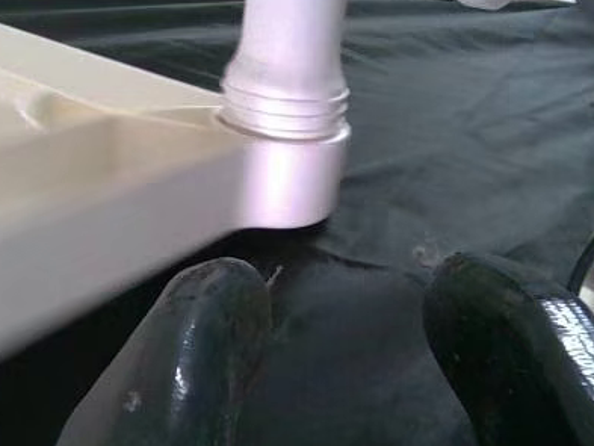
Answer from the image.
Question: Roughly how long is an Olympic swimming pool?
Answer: 50 metres

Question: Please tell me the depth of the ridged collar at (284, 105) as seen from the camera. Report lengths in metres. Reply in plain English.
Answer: The camera depth at the ridged collar at (284, 105) is 0.236 m.

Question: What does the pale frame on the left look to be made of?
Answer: Plastic, by the look of it

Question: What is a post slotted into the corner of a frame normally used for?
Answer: It normally holds up or joins parts of the frame.

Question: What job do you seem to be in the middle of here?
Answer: Assembling or handling a rack-like frame

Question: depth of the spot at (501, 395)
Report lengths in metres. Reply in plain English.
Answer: From the viewpoint of this photo, the spot at (501, 395) is 0.073 m away.

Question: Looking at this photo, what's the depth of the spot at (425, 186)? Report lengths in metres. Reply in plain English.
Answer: The z-distance from the camera to the spot at (425, 186) is 0.295 m.

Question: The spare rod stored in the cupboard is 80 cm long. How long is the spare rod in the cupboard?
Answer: 80 cm

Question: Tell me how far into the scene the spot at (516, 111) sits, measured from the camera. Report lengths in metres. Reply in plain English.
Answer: By my estimate, the spot at (516, 111) is 0.355 m from the camera.

